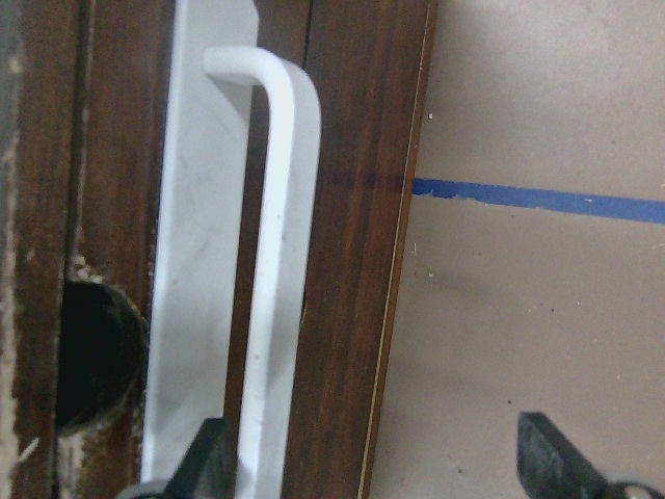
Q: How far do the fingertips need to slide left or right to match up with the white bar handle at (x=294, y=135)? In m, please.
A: left: 0.022
